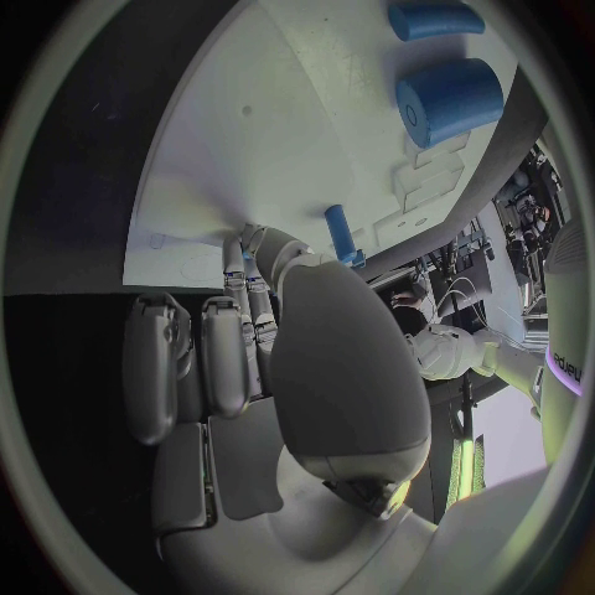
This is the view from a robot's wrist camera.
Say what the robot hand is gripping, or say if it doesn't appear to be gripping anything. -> Nothing visible in its grip
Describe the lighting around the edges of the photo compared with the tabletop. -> The edges are dark and vignetted, while the tabletop is more brightly lit.
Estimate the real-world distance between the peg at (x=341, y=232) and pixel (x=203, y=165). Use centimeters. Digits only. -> 10.2
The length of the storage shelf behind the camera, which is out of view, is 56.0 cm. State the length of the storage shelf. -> 56.0 cm
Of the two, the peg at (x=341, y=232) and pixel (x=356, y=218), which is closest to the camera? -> peg at (x=341, y=232)
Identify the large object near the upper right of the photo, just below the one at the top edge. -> It is a thick blue cylinder lying on the white table.
